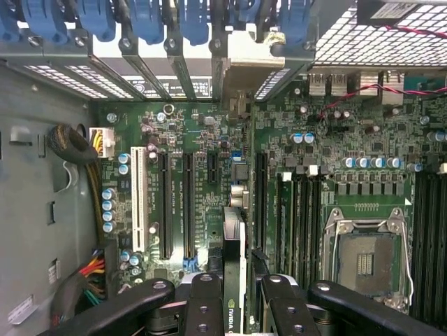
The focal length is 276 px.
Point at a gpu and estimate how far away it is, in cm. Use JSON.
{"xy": [235, 259], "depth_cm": 12.8}
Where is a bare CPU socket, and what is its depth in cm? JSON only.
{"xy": [363, 255], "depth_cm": 24.4}
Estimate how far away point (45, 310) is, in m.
0.167
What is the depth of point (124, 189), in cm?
23.1
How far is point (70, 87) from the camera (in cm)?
18.0
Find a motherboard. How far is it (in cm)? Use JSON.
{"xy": [209, 139], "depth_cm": 23.4}
